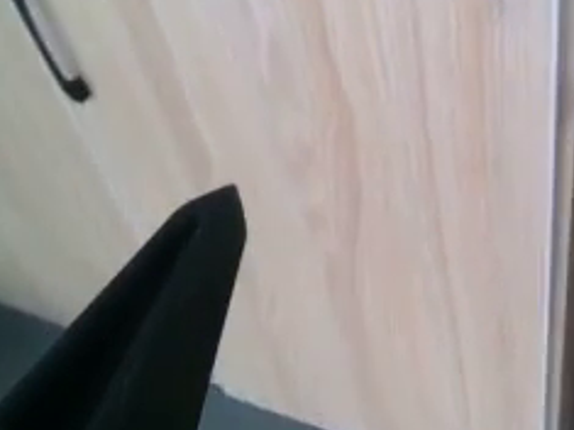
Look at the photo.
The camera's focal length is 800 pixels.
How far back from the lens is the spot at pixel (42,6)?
~65.0 centimeters.
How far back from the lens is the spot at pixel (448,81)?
~50.0 centimeters.
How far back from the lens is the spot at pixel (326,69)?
~54.8 centimeters.
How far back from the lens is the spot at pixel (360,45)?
~51.6 centimeters.
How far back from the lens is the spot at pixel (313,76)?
~55.7 centimeters.
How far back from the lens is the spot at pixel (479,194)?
~56.1 centimeters.
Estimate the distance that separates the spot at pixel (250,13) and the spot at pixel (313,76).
~5.8 centimeters.
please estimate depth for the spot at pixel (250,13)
~54.6 centimeters.
